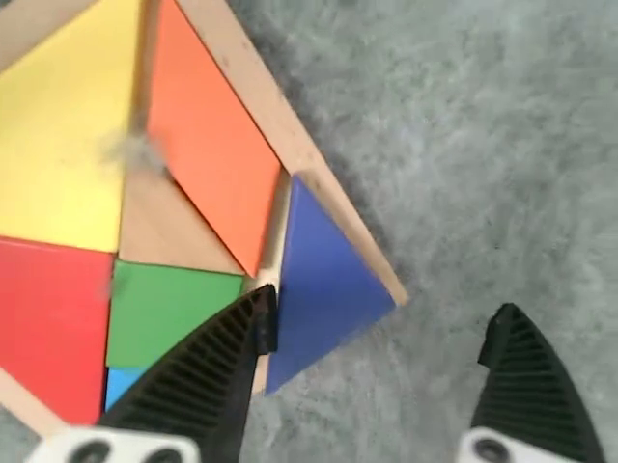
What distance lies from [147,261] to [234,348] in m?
0.039

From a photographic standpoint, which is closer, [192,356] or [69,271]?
[192,356]

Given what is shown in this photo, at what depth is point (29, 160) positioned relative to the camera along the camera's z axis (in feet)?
0.358

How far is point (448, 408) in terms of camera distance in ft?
0.535

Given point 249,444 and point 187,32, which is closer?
point 187,32

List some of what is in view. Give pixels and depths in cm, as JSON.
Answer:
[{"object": "blue triangle", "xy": [323, 280], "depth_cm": 12.2}]

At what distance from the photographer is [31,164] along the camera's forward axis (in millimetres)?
109

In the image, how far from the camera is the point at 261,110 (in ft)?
0.368

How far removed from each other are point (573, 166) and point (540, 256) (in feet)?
0.100

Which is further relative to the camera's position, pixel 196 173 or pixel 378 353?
pixel 378 353

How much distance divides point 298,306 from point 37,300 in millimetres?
73

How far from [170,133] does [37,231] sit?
0.145 feet

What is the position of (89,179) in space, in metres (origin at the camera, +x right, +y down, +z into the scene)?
(-0.059, -0.013, 0.112)

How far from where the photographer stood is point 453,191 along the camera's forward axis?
0.443 ft

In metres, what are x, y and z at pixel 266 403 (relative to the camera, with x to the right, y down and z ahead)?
(-0.018, 0.060, 0.152)

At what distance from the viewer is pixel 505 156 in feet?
0.437

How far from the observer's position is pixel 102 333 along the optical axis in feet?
0.416

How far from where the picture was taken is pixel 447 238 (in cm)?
14.0
